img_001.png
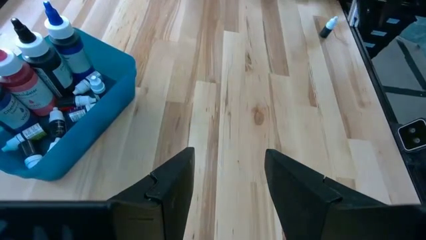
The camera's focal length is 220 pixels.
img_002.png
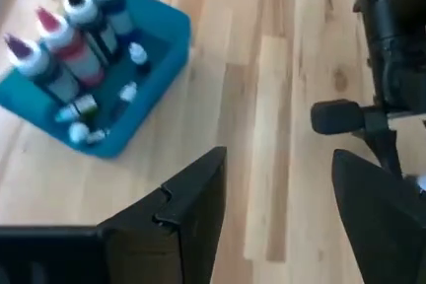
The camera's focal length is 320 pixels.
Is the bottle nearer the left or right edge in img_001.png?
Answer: Left.
